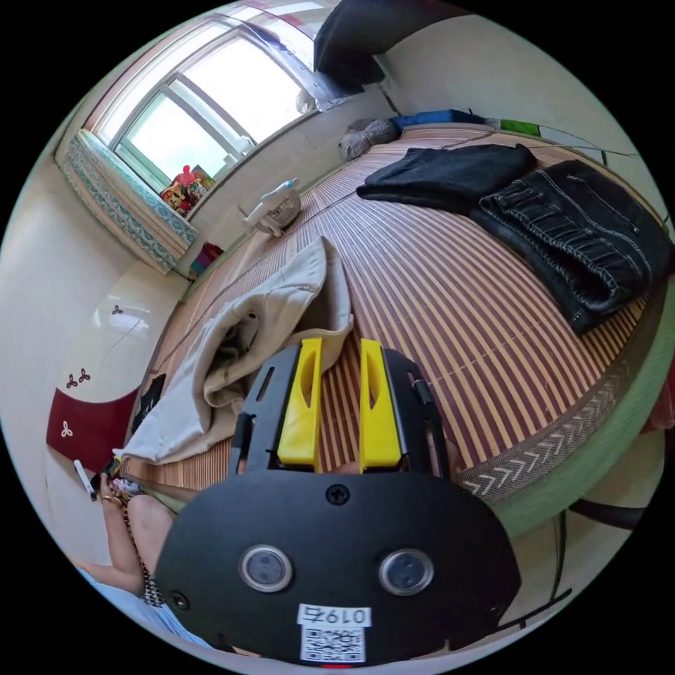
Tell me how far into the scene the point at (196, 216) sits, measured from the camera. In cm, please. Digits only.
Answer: 151.6
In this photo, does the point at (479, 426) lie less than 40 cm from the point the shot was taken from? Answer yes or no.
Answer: Yes
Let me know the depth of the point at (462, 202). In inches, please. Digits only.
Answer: 10.5
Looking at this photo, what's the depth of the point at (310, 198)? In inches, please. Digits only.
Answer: 40.5
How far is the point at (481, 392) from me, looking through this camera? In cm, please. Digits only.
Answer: 16.5
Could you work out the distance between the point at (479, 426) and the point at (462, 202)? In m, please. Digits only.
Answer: 0.368
